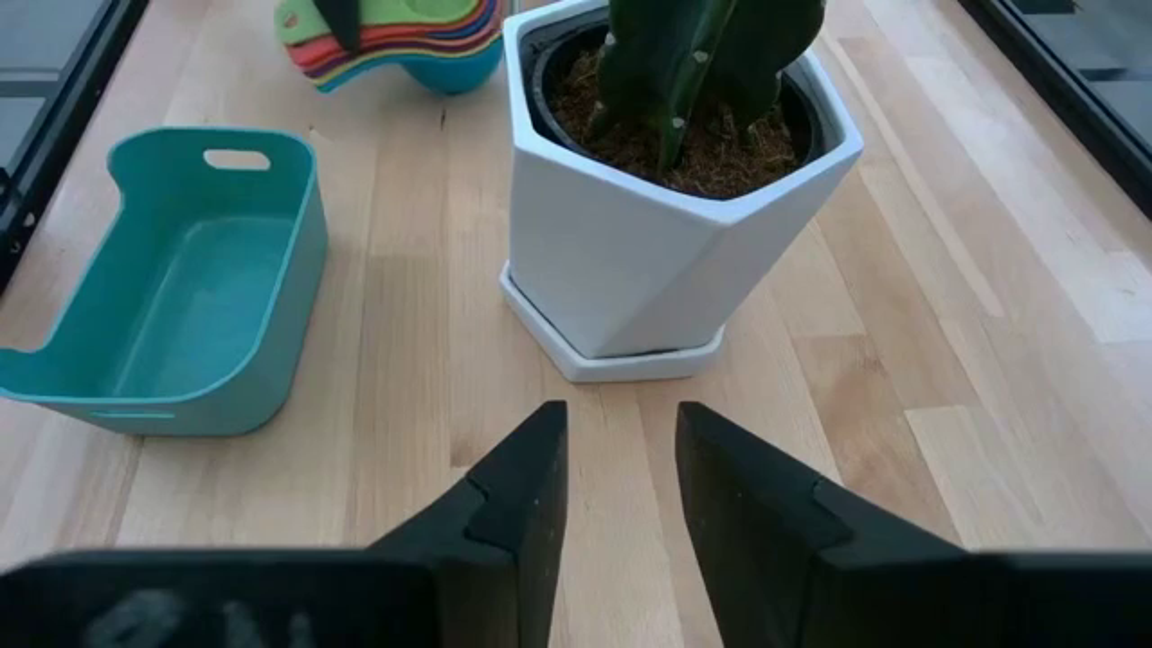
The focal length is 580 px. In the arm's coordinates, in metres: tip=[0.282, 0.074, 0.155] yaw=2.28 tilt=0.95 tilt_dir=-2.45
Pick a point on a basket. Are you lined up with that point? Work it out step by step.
Basket: at (171, 287)
Spot straight below the gripper: (585, 584)
Gap right in the image ≈ -0.224 m
Gap up in the image ≈ 0.144 m
Image right, in the arm's axes = (cos(yaw), sin(yaw)) = (cos(2.28), sin(2.28)) = (-0.651, 0.759)
Image up, in the arm's axes = (-sin(yaw), cos(yaw)) = (-0.759, -0.651)
Move = gap right · image right + gap up · image up = -0.224 · (-0.651, 0.759) + 0.144 · (-0.759, -0.651) = (0.037, -0.264) m
Goal = tip + move = (0.282, 0.074) + (0.037, -0.264) = (0.319, -0.190) m
Distance to move = √(0.037² + (-0.264)²) = 0.267 m
Lined up (within 0.02 m)? 0.267 ≥ 0.02, so no
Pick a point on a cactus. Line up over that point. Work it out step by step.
Cactus: at (692, 69)
Spot straight below the gripper: (585, 584)
Gap right in the image ≈ 0.026 m
Gap up in the image ≈ 0.121 m
Image right, in the arm's axes = (cos(yaw), sin(yaw)) = (cos(2.28), sin(2.28)) = (-0.651, 0.759)
Image up, in the arm's axes = (-sin(yaw), cos(yaw)) = (-0.759, -0.651)
Move = gap right · image right + gap up · image up = 0.026 · (-0.651, 0.759) + 0.121 · (-0.759, -0.651) = (-0.109, -0.059) m
Goal = tip + move = (0.282, 0.074) + (-0.109, -0.059) = (0.173, 0.015) m
Distance to move = √((-0.109)² + (-0.059)²) = 0.124 m
Lined up before the move (within 0.02 m)? 0.124 ≥ 0.02, so no
